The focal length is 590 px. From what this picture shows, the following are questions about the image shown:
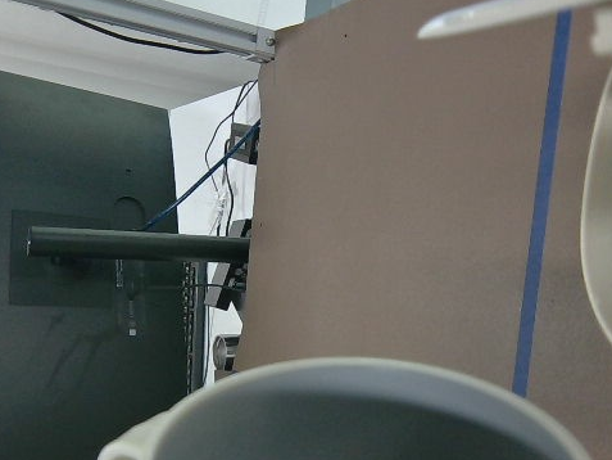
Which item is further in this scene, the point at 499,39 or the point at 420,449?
the point at 499,39

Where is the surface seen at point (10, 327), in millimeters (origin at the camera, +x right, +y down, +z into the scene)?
(-344, 113, 683)

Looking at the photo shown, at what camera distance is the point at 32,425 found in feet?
2.174

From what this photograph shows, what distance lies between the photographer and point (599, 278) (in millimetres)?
183

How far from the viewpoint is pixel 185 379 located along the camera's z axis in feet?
2.563

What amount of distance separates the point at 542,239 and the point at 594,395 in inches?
3.69

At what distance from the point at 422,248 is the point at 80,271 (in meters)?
0.481

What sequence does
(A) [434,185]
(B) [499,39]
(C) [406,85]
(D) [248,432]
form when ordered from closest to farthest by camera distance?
(D) [248,432] → (B) [499,39] → (A) [434,185] → (C) [406,85]

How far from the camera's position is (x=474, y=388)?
0.157 meters

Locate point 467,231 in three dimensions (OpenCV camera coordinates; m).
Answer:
(0.112, 0.001, 0.413)

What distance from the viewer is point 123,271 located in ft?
2.565

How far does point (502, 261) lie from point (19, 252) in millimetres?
580

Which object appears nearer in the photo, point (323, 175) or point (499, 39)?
point (499, 39)

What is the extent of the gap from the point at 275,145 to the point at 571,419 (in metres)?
0.430

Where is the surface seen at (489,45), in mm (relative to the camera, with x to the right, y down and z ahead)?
(124, -125, 409)

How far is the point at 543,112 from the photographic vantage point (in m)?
0.368

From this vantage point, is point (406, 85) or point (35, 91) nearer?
point (406, 85)

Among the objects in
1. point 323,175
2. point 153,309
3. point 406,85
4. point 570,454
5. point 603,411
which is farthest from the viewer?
point 153,309

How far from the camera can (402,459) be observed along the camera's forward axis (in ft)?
0.483

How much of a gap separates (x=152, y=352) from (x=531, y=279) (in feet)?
1.782

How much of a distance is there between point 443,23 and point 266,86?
0.960 ft

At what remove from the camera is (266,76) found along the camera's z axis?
69.1 cm

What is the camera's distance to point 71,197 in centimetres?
77.8
